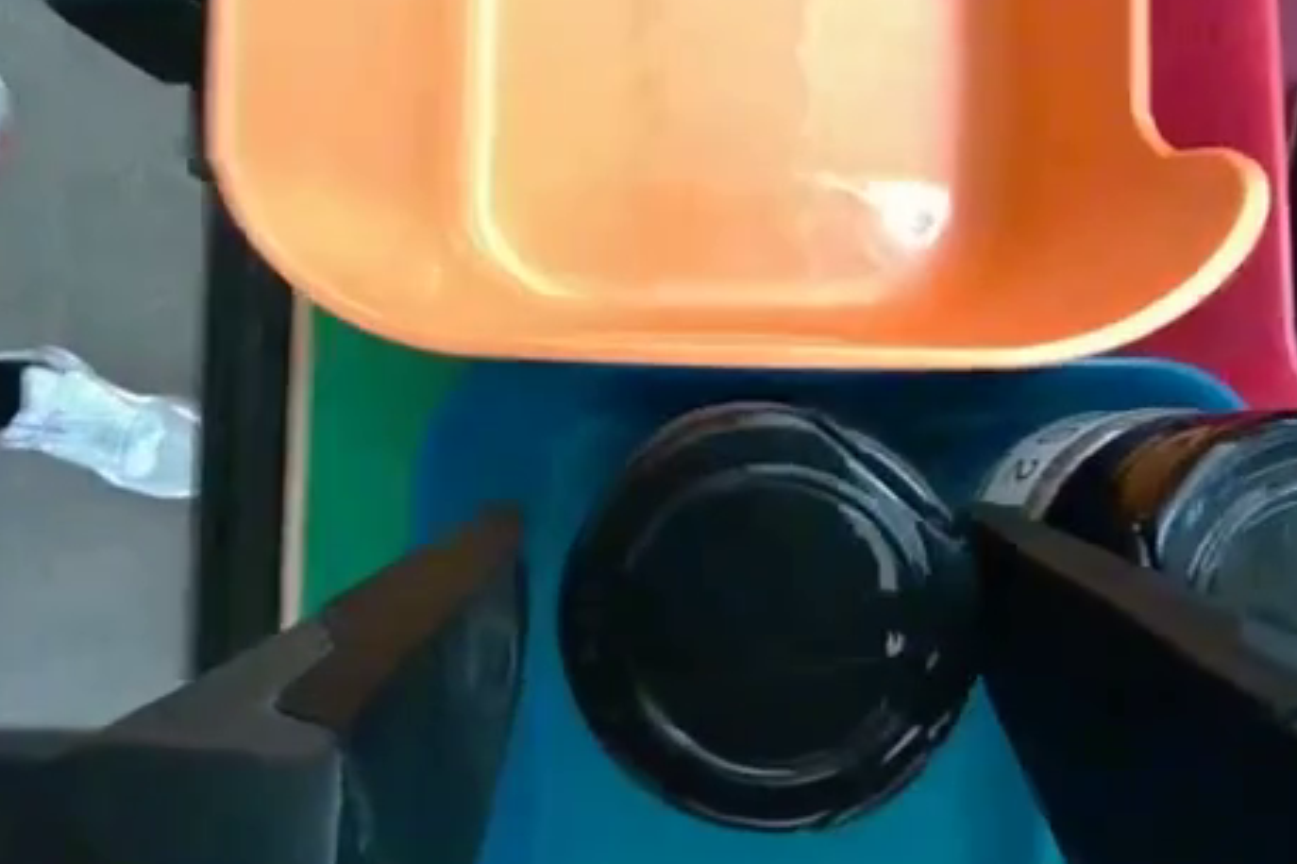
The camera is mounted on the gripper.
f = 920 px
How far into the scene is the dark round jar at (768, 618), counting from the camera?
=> about 9.3 cm
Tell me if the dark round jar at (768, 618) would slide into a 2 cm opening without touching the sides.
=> no
